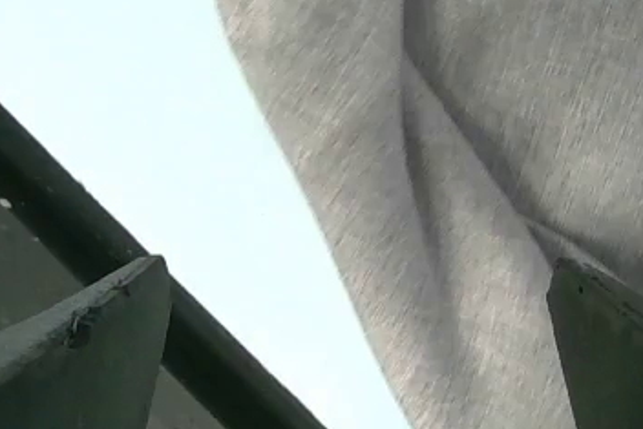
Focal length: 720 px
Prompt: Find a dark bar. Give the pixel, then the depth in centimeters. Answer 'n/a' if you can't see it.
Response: (x=46, y=221), 32 centimeters

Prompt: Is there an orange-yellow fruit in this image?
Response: nope

